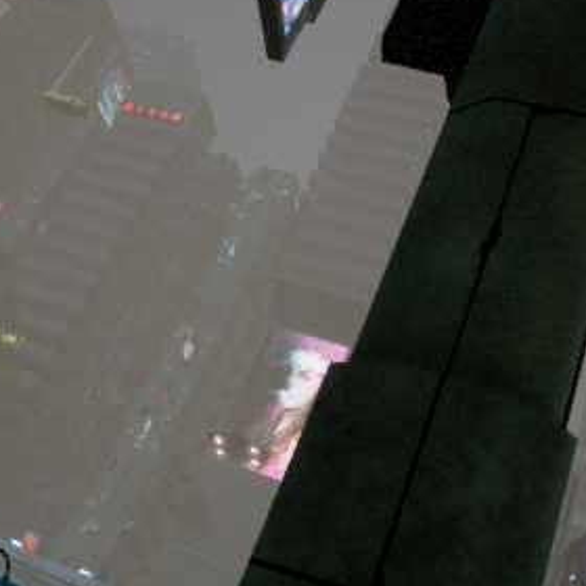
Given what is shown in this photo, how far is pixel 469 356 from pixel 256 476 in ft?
192

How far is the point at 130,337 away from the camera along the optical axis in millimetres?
68933

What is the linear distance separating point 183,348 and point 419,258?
63396 mm

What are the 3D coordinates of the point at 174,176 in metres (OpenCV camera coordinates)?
(-13.18, -12.53, 76.96)

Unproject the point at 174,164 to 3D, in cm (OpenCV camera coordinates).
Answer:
(-1349, -1425, 7894)

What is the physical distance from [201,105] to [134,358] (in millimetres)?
32137

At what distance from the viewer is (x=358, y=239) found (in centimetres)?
6680

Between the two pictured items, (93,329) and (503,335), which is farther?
(93,329)

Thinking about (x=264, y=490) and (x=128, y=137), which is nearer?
(x=264, y=490)

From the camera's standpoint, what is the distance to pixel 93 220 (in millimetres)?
73551

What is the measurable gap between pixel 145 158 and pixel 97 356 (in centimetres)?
2364

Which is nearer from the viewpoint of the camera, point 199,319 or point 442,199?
point 442,199

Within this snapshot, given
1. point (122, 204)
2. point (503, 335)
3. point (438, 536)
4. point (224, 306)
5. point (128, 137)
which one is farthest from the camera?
point (128, 137)

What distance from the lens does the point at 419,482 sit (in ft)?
5.58

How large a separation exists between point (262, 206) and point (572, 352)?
7483 centimetres

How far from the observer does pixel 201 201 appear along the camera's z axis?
75119 millimetres

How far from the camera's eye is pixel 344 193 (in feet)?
229

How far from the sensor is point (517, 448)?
5.77 feet

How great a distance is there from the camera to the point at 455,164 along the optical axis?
238 centimetres

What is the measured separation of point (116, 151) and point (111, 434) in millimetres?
32393

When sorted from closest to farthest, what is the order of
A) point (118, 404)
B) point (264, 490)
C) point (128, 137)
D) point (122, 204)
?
point (264, 490), point (118, 404), point (122, 204), point (128, 137)

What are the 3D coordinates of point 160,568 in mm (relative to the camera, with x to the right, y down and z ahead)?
(-11303, 23477, 54643)

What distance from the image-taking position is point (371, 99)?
76.5 m
